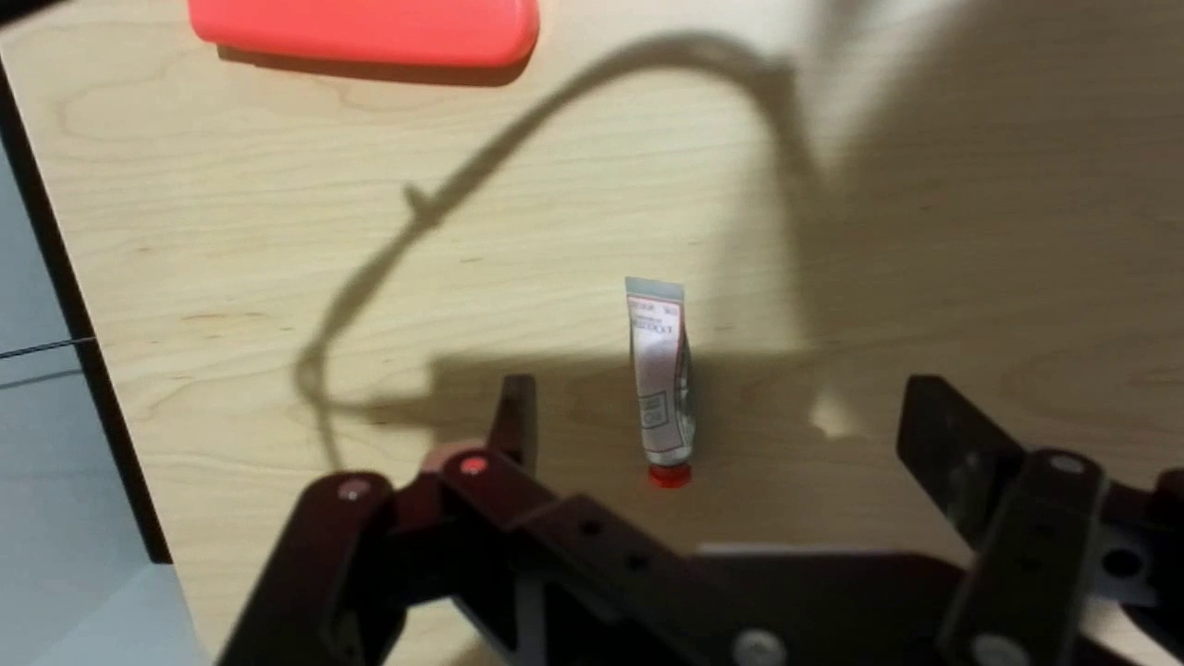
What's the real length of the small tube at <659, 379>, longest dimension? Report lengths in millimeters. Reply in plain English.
At its longest, the small tube at <659, 379> measures roughly 82 millimeters.
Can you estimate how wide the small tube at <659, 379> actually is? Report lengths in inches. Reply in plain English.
A gripper closing on the small tube at <659, 379> needs an opening of about 0.8 inches.
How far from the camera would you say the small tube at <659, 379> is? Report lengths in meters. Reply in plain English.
From the lens, the small tube at <659, 379> is about 0.245 meters away.
